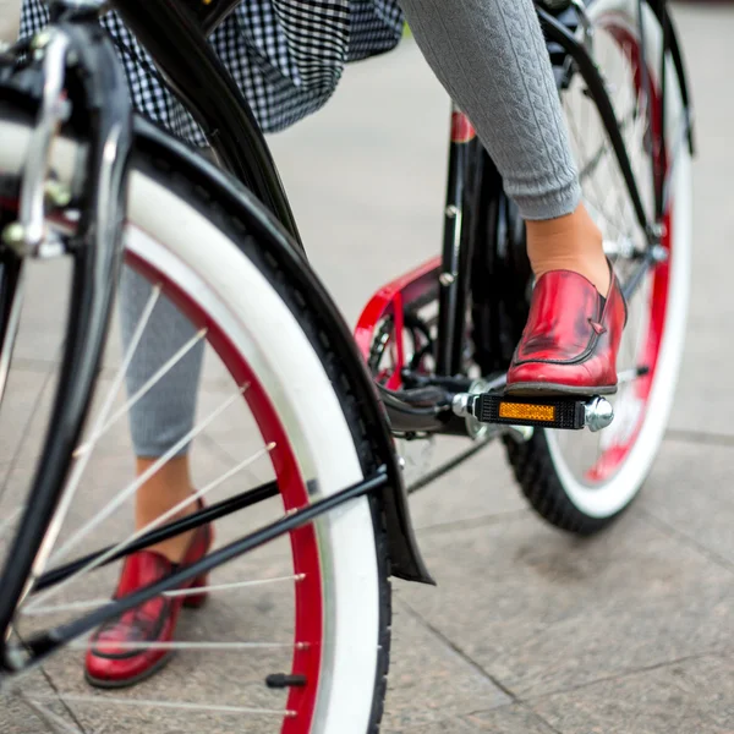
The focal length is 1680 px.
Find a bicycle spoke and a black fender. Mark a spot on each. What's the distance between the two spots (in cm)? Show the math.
Bicycle spoke: at (92, 442), depth ≈ 118.6 cm
Black fender: at (328, 316), depth ≈ 127.9 cm
Offset across the image ≈ 18.9 cm
Depth offset = 127.9 - 118.6 = 9.3 cm
Straight-line distance = √(offset across the image² + depth offset²) = √(18.9² + 9.3²) = 21.1 cm
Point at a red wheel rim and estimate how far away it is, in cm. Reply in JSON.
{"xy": [658, 274], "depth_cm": 220.7}
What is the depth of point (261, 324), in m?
1.246
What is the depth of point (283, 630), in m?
1.799
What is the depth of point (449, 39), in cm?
144.2
